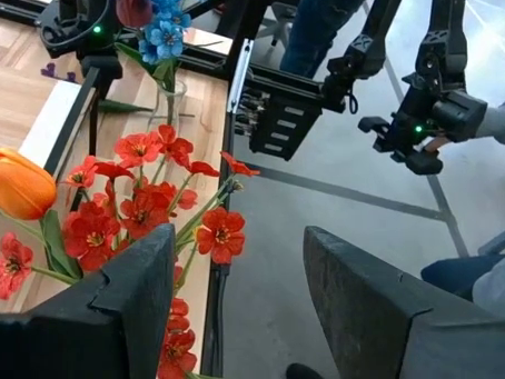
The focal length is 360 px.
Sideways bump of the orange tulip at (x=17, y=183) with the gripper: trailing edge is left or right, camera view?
right
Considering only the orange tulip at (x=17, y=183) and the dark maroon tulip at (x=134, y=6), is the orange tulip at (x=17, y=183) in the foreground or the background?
the foreground
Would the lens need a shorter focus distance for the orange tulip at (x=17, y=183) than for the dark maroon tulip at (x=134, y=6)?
yes
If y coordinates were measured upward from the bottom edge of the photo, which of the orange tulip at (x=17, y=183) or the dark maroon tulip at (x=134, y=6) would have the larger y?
the dark maroon tulip
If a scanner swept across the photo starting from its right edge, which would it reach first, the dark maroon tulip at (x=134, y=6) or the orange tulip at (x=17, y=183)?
the dark maroon tulip
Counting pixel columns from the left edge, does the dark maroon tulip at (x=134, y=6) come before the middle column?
yes
